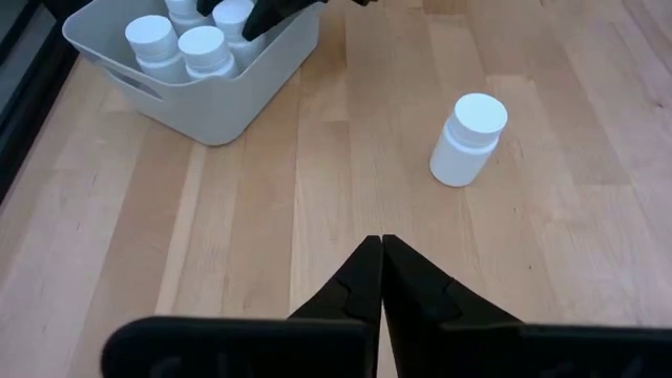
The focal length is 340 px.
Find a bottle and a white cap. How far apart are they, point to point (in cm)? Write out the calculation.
Bottle: pixel (475, 125), depth ≈ 22.4 cm
White cap: pixel (150, 32), depth ≈ 26.6 cm
Difference across the image ≈ 25.2 cm
Depth difference = 26.6 - 22.4 = 4.2 cm
Distance = √(difference across the image² + depth difference²) = √(25.2² + 4.2²) = 25.5 cm
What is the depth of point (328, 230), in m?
0.262
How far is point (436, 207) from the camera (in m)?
0.272
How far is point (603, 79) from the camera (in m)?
0.340
